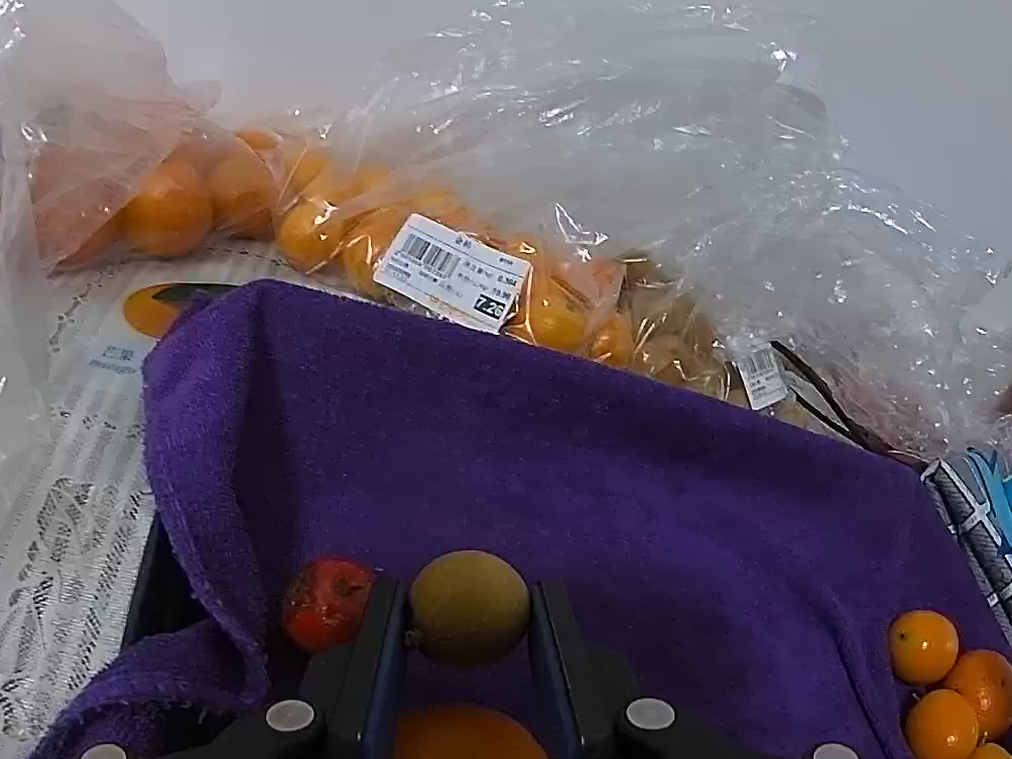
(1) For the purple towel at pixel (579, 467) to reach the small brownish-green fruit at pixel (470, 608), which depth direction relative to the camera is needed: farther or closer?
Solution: closer
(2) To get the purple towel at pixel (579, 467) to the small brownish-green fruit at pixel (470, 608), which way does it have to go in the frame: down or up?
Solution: down
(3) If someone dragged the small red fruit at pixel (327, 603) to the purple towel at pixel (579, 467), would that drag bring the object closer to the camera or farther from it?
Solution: farther
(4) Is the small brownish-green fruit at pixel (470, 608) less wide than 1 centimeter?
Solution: No
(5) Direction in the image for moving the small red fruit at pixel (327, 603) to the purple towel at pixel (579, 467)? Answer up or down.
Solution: up
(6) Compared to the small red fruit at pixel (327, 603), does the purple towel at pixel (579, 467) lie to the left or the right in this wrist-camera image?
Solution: right
